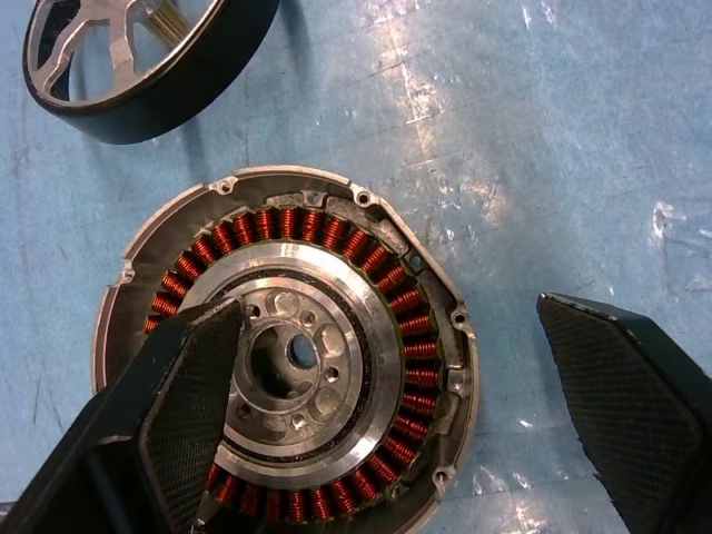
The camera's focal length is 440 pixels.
(1) What's the depth of the surface at (328, 225) in this frame?
Solution: Roughly 109 millimeters from the viewpoint.
(2) Of the two, the surface at (355, 139) and the surface at (394, 265), which is closest to the camera?
Solution: I'd say the surface at (394, 265).
(3) So how far away from us is the surface at (210, 176) in this picture?
Solution: Estimated at 141 millimeters.
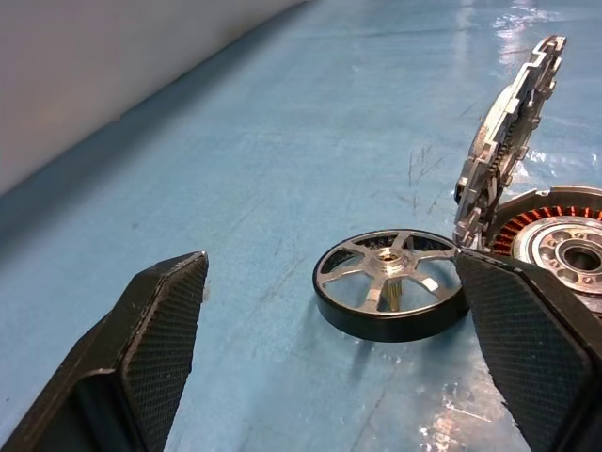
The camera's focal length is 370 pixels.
(4) What's the depth of the surface at (355, 224) in this frame?
Solution: Roughly 262 millimeters from the viewpoint.
(5) Of the two, the surface at (335, 323) and the surface at (191, 213), which is closest to the camera?
Solution: I'd say the surface at (335, 323).
(6) So how far away from us is the surface at (208, 146) in this picture?
Solution: Estimated at 388 millimeters.
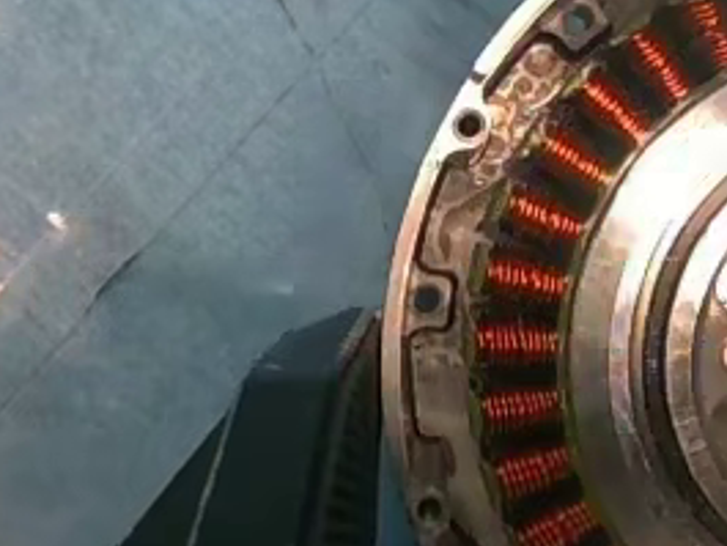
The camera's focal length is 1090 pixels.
(7) What's the depth of the surface at (261, 212) in this frame?
Solution: Roughly 121 millimeters from the viewpoint.
(8) Of the two, the surface at (144, 525) and the surface at (657, 163), which is closest to the camera?
Solution: I'd say the surface at (144, 525).
(9) So how far away from us is the surface at (399, 349) in this picture?
Solution: Estimated at 96 millimeters.
